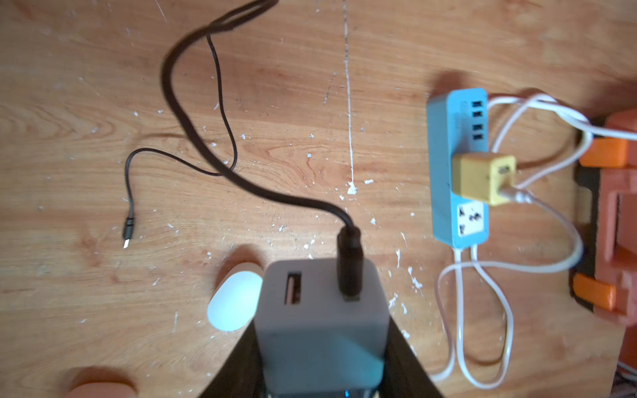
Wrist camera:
(1) Using depth, how far is the spot at pixel (118, 318) from the spot at pixel (157, 323)? Roughly is fine. Reply in plain English.
Solution: The distance of the spot at pixel (118, 318) from the spot at pixel (157, 323) is about 3 cm.
(2) How far away does the spot at pixel (118, 318) sit from the point where this was shot? Roughly is fine. Reply in plain English.
Solution: The spot at pixel (118, 318) appears at a camera distance of 21 cm.
(3) Which object, the spot at pixel (157, 323) or the spot at pixel (91, 156), has more distance to the camera? Reply in plain English.
Solution: Checking the spot at pixel (157, 323) against the spot at pixel (91, 156), the farther from the camera turns out to be the spot at pixel (157, 323).
